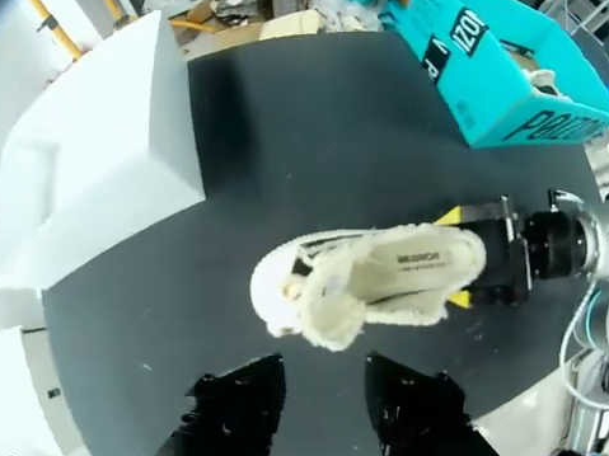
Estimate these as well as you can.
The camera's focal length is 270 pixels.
In the comparison between point [303, 435] and point [295, 83], the closer to the camera is point [303, 435].
Looking through the camera, point [224, 203] is about 325 millimeters away.
Straight-line distance, point [102, 163] to point [224, 203]: 164 millimeters.
Between point [237, 145] and point [146, 215], the lens is nearest to point [146, 215].
In camera coordinates, point [102, 163] has a depth of 188 millimeters.
